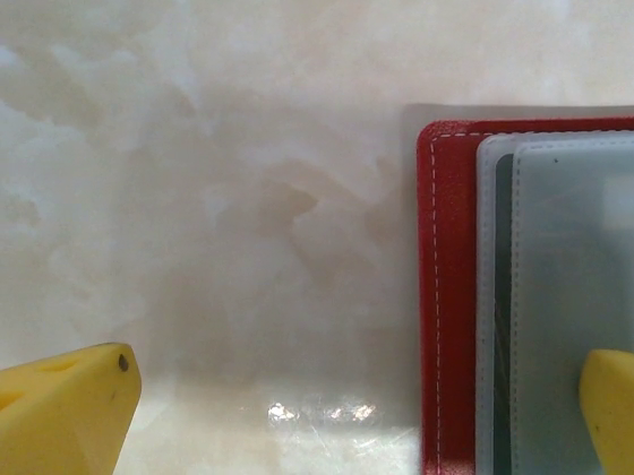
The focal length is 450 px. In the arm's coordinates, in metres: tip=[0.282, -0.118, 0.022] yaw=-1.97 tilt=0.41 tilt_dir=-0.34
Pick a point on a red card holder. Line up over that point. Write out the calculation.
Red card holder: pixel (448, 141)
Going straight down, the gripper lands at: (359, 348)
Error right in the picture ≈ 0.020 m
Error up in the picture ≈ 0.048 m
Picture right, in the arm's axes = (cos(yaw), sin(yaw)) = (cos(-1.97), sin(-1.97)) = (-0.389, -0.921)
Picture up, in the arm's axes = (-sin(yaw), cos(yaw)) = (0.921, -0.389)
Move = error right × picture right + error up × picture up = 0.020 × (-0.389, -0.921) + 0.048 × (0.921, -0.389) = (0.036, -0.037) m
Target = tip + move = (0.282, -0.118) + (0.036, -0.037) = (0.318, -0.155) m
Length of the move = √(0.036² + (-0.037)²) = 0.052 m
Already lined up (within 0.02 m)? 0.052 ≥ 0.02, so no
